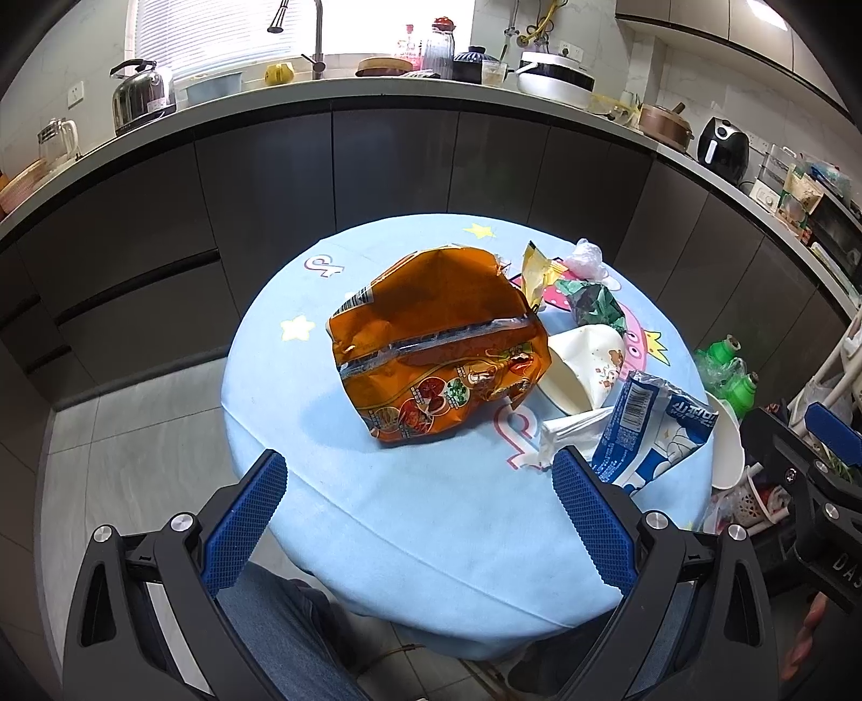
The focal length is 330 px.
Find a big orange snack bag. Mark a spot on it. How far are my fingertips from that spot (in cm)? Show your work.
Where the fingertips would meet: at (422, 449), depth ≈ 13.1 cm
Big orange snack bag: at (436, 345), depth ≈ 23.6 cm
Forward = object depth − fingertip depth = 23.6 − 13.1 = 10.5 cm
Right of the fingertips ≈ 1.0 cm
Down from the fingertips ≈ -4.7 cm
Straight-line distance = √(forward² + right² + down²) = √(10.5² + 1.0² + (-4.7)²) = 11.5 cm
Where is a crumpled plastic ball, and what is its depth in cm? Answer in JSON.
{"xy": [586, 253], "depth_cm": 40.7}
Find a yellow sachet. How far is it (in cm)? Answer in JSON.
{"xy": [539, 272], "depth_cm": 29.7}
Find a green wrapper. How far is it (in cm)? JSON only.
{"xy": [592, 301], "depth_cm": 30.8}
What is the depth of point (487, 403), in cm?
27.7
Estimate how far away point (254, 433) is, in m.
0.235
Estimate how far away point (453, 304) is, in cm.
22.9
